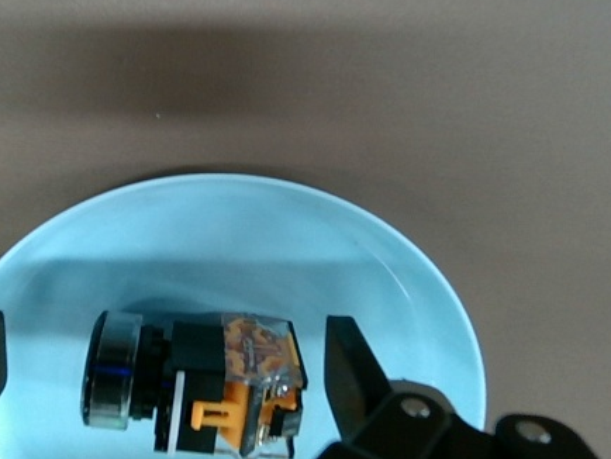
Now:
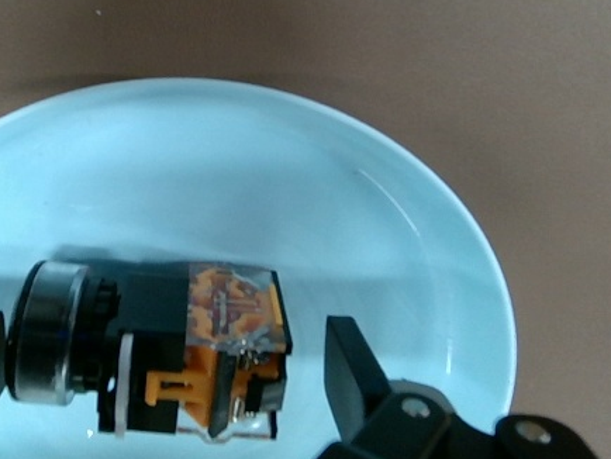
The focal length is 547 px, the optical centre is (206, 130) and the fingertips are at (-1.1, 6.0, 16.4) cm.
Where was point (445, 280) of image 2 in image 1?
[427, 330]
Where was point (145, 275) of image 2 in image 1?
[188, 323]
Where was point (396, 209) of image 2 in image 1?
[387, 272]
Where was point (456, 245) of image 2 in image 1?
[436, 303]
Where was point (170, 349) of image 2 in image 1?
[212, 384]
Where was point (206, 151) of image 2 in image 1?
[237, 225]
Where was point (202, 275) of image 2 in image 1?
[232, 324]
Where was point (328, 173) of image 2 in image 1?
[333, 243]
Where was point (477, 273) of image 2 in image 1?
[453, 326]
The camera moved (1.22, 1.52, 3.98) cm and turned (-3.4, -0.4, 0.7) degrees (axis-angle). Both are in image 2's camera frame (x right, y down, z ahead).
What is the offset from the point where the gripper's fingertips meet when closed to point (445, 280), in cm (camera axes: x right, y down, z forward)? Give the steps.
In image 1: (427, 330)
Lens distortion: small, but there's too little parallax to triangulate reliably
Depth ≈ 15.3 cm
Right of the camera ≈ 6.8 cm
Down from the camera ≈ 4.3 cm
Offset = (right, down, depth) - fingertips = (6.8, 4.3, 15.3) - (-1.1, 6.0, 16.4) = (7.9, -1.7, -1.1) cm
Between the fingers? no
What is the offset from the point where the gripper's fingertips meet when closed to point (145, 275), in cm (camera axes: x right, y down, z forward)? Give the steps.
In image 1: (188, 323)
Lens distortion: small
Corrected for the turn = (188, 323) rotated by (3.4, 0.4, -0.7) degrees = (194, 287)
Shift in x = 194 - 145 = 49 px
Pixels from centre = 194 - 206 = -12 px
Depth = (focal length · move right - pixels from centre · move ahead) / shift = (547 · 1.22 - (-12) · 3.98) / 49 = (667.34 - (-47.76)) / 49 = 715.1 / 49 = 14.6 cm
Right of the camera = (x - centre x) · depth / focal length = (145 - 206) · 14.6 / 547 = -1.6 cm
Down from the camera = (y - centre y) · depth / focal length = (275 - 130) · 14.6 / 547 = 3.9 cm
Offset = (right, down, depth) - fingertips = (-1.6, 3.9, 14.6) - (-1.1, 6.0, 16.4) = (-0.5, -2.1, -1.8) cm
Between the fingers? no
